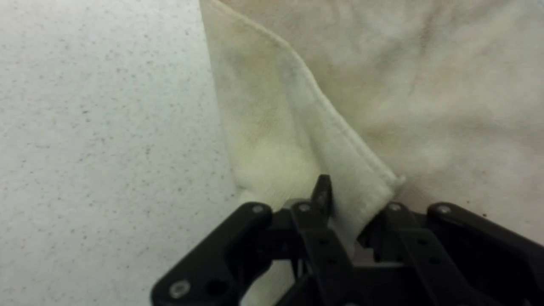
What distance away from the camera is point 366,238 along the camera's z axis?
15.2 centimetres

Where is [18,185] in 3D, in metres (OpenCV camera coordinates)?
(-0.177, 0.022, 0.217)

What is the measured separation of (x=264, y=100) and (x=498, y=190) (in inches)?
5.95

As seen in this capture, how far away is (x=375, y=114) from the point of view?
0.192 m

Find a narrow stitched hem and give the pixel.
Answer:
[324, 98]

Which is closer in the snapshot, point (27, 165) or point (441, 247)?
point (441, 247)

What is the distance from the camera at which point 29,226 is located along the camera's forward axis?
21.9 centimetres

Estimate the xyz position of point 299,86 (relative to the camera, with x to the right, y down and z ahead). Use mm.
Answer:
(15, -39, 180)

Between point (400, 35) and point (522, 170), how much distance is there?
109 mm

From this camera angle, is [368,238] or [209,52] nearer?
[368,238]

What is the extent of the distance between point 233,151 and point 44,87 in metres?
0.136

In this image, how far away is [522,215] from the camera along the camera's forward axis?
0.187 meters

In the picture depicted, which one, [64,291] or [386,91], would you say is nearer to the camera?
[386,91]

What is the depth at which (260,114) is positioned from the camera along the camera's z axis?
19.1 centimetres

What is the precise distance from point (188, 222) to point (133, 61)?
0.368 feet

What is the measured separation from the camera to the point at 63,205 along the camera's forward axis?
0.216 m

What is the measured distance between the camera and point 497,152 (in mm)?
187

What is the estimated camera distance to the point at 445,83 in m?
0.187
